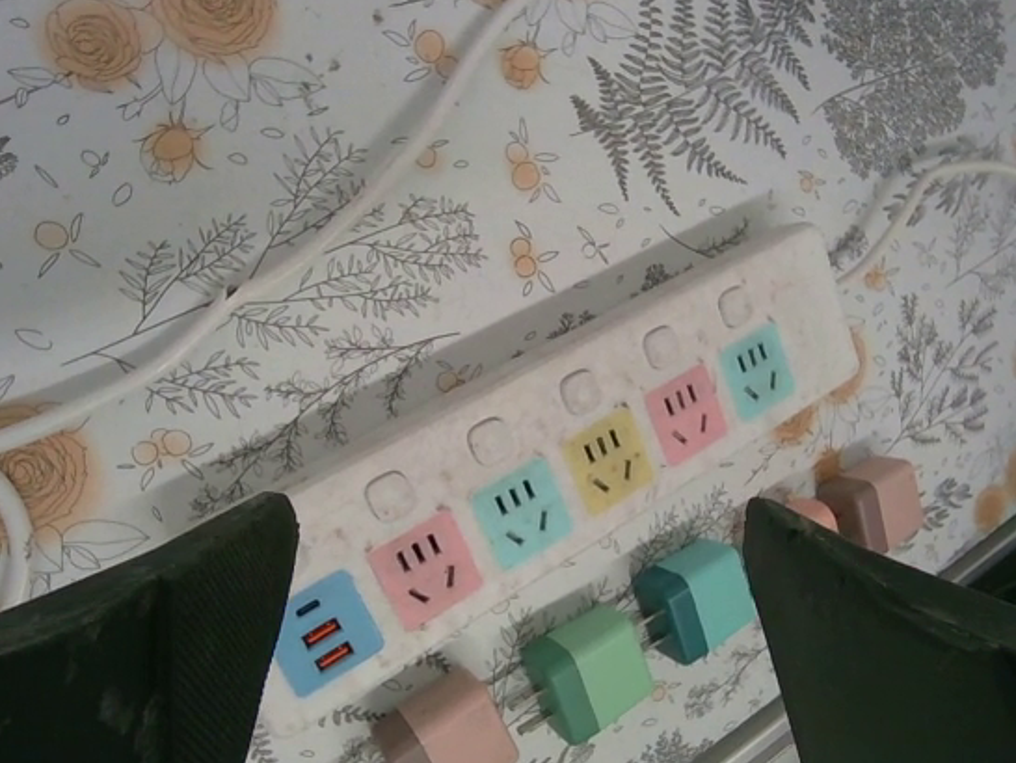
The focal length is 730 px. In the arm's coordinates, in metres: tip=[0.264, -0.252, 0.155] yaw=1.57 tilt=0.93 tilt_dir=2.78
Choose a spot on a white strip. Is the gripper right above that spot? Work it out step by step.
White strip: at (574, 473)
Going straight down, the gripper lands at: (379, 466)
Error right in the picture ≈ 0.078 m
Error up in the picture ≈ -0.006 m
Picture right, in the arm's axes = (cos(yaw), sin(yaw)) = (cos(1.57), sin(1.57)) = (0.001, 1.000)
Picture up, in the arm's axes = (-sin(yaw), cos(yaw)) = (-1.000, 0.001)
Move = error right × picture right + error up × picture up = 0.078 × (0.001, 1.000) + (-0.006) × (-1.000, 0.001) = (0.006, 0.078) m
New position = tip + move = (0.264, -0.252) + (0.006, 0.078) = (0.270, -0.174) m
Distance to move = √(0.006² + 0.078²) = 0.078 m
Lined up (within 0.02 m)? 0.078 ≥ 0.02, so no
